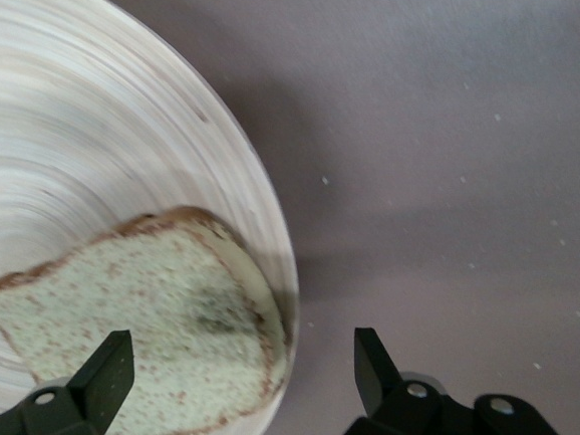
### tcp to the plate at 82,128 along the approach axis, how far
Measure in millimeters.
44 millimeters

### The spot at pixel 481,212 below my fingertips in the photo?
No

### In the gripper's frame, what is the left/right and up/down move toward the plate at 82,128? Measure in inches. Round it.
3 inches left, 4 inches up

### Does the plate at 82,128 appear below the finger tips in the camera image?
No

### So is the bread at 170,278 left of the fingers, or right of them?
Left

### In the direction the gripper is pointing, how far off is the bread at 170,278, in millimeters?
25 millimeters

